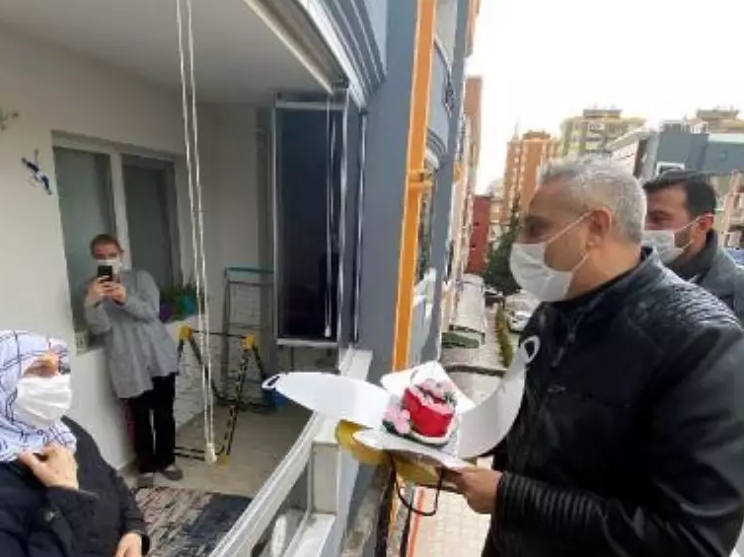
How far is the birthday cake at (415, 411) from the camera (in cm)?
132.1
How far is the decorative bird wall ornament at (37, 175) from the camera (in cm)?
305.9
